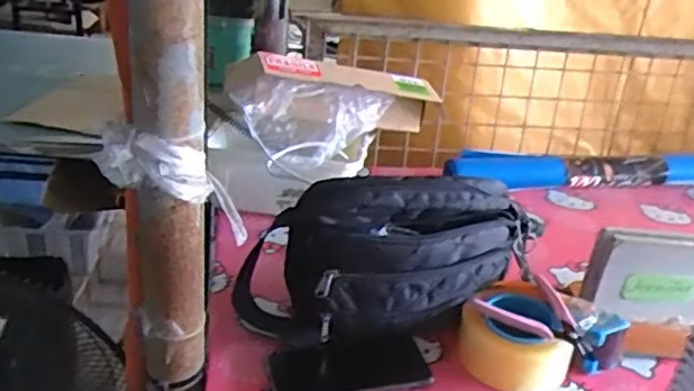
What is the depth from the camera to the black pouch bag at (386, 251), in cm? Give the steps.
Edge pixels: (242, 266), (541, 234)
Actual span parallel to the image plane ≈ 33.1 cm
Span in the image = sqrt((541 - 242)^2 + (266 - 234)^2) = 301 px
Focal length ≈ 660 px
Distance = focal length * actual span / span in the image = 660 * 33.1 / 301 = 72.6 cm
